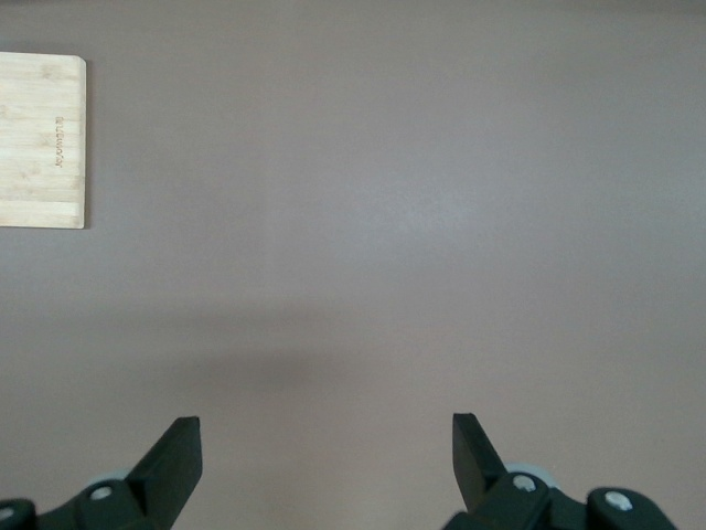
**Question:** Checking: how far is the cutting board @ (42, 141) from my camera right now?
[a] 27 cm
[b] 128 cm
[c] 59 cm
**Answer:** [c] 59 cm

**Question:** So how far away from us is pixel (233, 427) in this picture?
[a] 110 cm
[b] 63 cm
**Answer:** [b] 63 cm

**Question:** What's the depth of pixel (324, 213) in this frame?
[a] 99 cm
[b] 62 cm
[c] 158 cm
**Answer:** [b] 62 cm

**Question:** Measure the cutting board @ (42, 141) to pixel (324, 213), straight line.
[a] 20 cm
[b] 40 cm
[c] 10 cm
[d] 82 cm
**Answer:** [b] 40 cm

